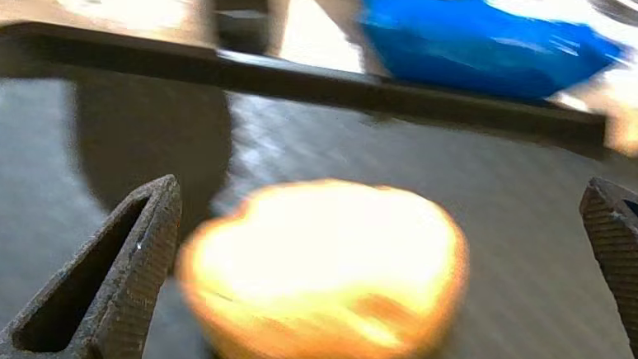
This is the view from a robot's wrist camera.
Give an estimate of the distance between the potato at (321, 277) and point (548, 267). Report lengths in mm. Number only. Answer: 117
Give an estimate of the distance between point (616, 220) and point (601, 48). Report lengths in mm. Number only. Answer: 153
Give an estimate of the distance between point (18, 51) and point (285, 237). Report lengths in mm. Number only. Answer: 153
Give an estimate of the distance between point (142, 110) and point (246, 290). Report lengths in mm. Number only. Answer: 114
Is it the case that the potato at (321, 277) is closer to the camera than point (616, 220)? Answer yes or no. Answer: No.
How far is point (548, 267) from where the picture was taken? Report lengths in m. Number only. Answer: 0.22
